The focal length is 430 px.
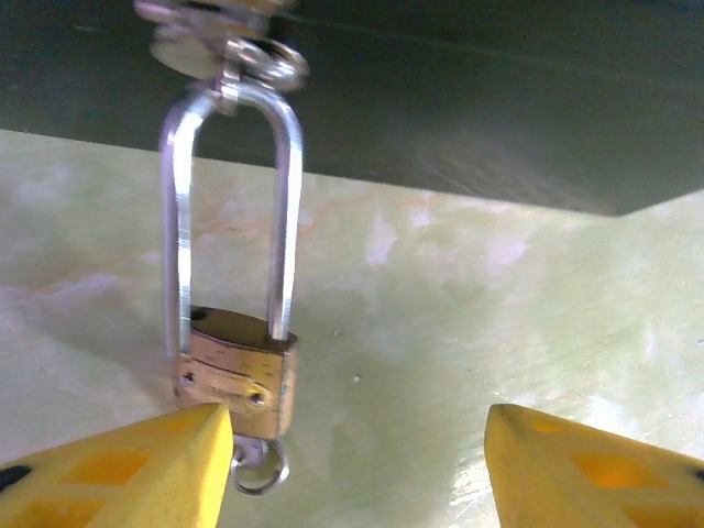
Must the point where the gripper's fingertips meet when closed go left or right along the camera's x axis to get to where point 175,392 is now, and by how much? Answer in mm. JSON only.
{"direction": "left", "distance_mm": 44}

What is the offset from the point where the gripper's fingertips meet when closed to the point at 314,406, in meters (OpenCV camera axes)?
(-0.012, 0.010, 0.024)

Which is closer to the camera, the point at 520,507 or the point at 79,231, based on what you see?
the point at 520,507

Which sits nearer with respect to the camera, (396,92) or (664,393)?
(396,92)

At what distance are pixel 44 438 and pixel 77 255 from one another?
4.8 cm

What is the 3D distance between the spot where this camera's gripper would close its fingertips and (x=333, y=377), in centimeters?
2.7

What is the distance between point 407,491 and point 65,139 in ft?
0.454

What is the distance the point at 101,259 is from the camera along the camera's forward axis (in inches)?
4.68

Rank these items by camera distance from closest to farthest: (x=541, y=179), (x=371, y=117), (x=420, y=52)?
(x=420, y=52)
(x=371, y=117)
(x=541, y=179)

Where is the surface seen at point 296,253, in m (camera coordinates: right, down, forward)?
(-0.016, -0.003, 0.124)

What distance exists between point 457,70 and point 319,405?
9.0 cm

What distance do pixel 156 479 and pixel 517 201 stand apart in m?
0.117

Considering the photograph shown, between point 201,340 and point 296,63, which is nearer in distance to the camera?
point 296,63

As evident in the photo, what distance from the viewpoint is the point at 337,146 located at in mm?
106

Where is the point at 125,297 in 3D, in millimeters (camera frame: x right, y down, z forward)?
(-62, 9, 118)

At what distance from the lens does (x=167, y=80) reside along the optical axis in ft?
0.277

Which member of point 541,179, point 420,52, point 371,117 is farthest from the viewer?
point 541,179

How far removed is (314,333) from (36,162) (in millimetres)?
92

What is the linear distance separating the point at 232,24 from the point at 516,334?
0.108m

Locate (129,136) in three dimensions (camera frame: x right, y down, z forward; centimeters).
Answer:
(-6.0, -3.4, 11.5)

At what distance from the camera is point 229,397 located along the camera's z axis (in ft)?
0.326

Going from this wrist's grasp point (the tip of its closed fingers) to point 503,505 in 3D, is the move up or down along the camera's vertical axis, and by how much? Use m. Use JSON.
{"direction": "down", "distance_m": 0.018}

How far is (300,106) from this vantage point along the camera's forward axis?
0.289 feet

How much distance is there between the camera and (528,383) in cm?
12.6

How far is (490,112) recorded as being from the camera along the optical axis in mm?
84

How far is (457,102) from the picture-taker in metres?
0.082

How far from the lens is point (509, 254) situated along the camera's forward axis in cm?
13.1
